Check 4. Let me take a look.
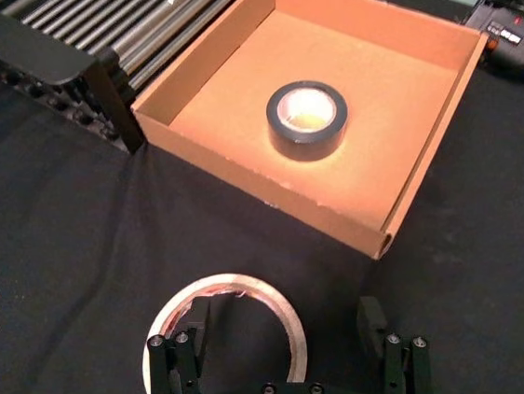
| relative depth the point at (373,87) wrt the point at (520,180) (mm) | 53 |
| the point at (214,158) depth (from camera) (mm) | 253 |
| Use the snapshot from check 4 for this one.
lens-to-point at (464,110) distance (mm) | 292 |
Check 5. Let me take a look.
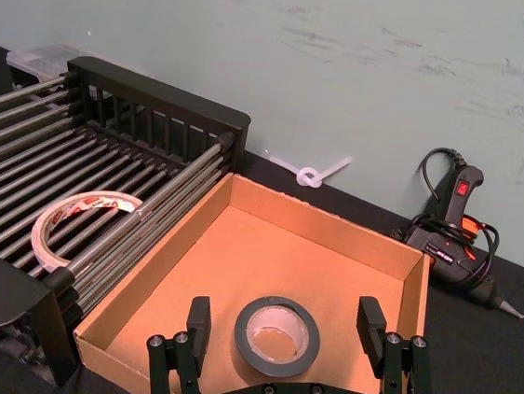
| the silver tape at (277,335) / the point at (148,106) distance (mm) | 254 |
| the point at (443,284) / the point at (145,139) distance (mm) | 347 |
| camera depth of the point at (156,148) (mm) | 411 |
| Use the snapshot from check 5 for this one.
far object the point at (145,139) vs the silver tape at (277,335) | point at (145,139) |
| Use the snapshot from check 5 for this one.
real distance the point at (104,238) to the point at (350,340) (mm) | 196 |
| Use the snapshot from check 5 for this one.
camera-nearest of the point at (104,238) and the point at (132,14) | point at (104,238) |
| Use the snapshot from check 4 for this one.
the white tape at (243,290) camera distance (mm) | 232 |
